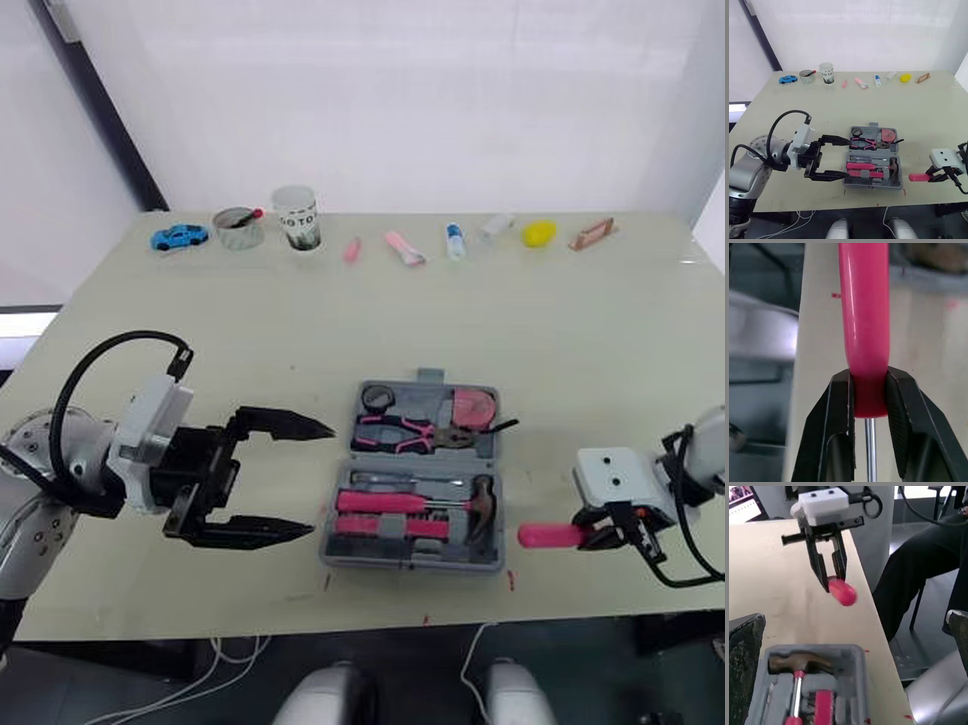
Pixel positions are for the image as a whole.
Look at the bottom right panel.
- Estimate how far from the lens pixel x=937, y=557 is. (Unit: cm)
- 97.8 centimetres
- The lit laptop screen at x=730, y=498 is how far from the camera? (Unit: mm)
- 988 millimetres
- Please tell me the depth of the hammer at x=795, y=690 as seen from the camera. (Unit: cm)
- 27.8 centimetres
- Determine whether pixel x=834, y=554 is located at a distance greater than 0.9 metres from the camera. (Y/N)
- N
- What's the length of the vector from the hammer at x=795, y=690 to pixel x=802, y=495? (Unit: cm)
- 20.6 centimetres
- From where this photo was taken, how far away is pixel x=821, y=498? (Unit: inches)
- 11.0 inches
